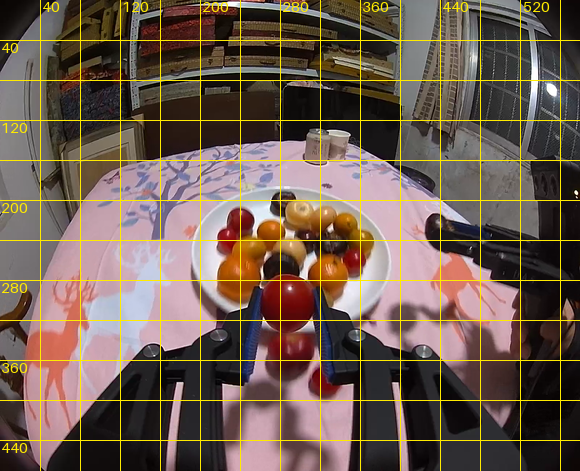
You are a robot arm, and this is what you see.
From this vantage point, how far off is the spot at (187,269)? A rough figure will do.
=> 0.27 m
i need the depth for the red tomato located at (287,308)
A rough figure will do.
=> 0.10 m
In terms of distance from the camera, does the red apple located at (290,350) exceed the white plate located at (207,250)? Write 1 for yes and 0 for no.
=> 0
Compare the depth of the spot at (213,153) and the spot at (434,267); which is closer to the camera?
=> the spot at (434,267)
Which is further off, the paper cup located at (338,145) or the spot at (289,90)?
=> the spot at (289,90)
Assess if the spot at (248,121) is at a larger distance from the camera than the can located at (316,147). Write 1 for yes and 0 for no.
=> 1
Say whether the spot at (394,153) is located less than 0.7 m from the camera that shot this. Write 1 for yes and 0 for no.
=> 0
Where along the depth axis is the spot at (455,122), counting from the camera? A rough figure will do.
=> 1.03 m
